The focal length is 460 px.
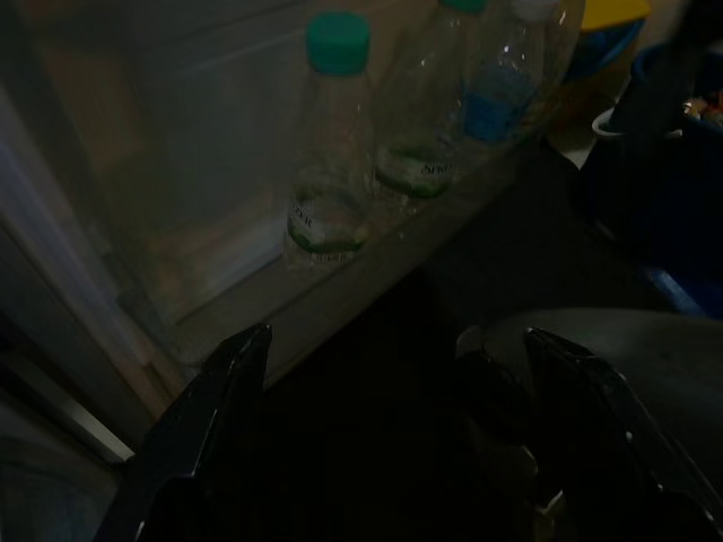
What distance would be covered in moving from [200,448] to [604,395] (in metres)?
0.07

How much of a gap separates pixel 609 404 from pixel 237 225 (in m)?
0.31

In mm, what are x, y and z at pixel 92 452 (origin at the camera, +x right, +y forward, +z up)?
(-311, 521, -208)

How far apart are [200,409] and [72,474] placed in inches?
20.60

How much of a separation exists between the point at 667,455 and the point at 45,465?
523 millimetres

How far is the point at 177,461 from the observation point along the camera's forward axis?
6.7 centimetres

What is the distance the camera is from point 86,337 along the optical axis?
12.74 inches

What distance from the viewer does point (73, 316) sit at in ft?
0.99

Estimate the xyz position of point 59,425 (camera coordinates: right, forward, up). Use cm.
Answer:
(-30.0, 44.9, -15.2)

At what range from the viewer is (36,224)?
222mm

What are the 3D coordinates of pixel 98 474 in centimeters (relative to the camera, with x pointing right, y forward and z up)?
(-30.9, 53.0, -23.8)

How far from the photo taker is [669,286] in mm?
853

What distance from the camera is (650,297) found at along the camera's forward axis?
2.737 ft

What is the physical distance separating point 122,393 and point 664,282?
896 millimetres

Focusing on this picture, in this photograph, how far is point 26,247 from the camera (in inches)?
9.33

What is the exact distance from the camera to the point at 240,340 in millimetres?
96

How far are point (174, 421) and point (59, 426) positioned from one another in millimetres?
481

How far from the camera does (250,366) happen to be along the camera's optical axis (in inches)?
3.64
